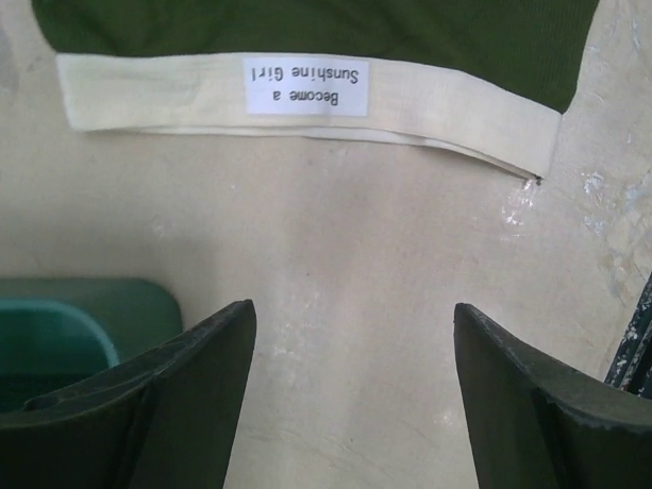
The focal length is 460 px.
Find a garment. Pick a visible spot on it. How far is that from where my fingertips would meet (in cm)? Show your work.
Where the fingertips would meet: pixel (353, 312), depth: about 14.8 cm
Garment: pixel (458, 48), depth: about 24.1 cm
Forward = object depth - fingertip depth = 24.1 - 14.8 = 9.3 cm
Right of the fingertips: about 5.1 cm
Down from the fingertips: about -12.3 cm
Distance = sqrt(forward^2 + right^2 + down^2) = sqrt(9.3^2 + 5.1^2 + (-12.3)^2) = 16.2 cm
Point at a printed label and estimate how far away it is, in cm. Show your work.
Location: (296, 85)
Opposite edges: (244, 85), (368, 86)
Size in pixels = sqrt((368 - 244)^2 + (86 - 85)^2) = 124 px
Actual size: about 6.5 cm
Distance = focal length * actual size / size in pixels = 460 * 6.5 / 124 = 24.1 cm
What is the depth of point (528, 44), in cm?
24.2
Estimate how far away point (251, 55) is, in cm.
23.9
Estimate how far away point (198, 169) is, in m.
0.248
